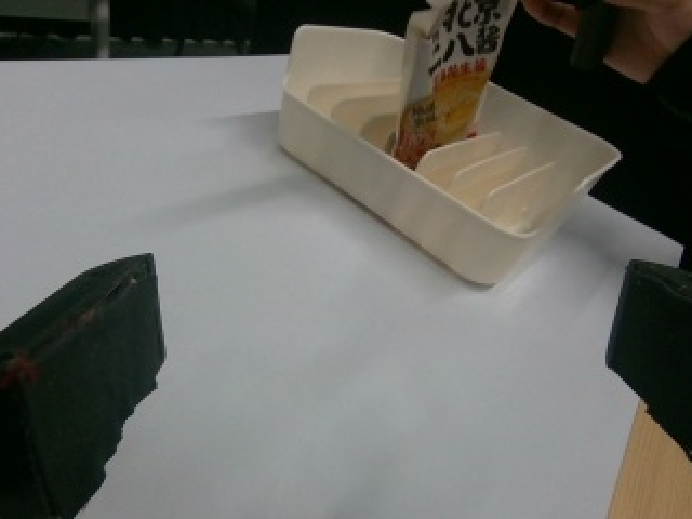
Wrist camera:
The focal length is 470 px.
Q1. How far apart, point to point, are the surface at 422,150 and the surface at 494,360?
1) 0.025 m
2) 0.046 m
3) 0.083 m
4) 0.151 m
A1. 4

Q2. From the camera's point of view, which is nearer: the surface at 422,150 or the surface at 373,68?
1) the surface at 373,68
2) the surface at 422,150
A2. 2

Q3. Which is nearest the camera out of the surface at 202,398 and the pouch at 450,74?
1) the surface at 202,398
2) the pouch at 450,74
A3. 1

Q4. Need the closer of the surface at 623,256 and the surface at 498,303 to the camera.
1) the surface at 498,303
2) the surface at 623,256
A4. 1

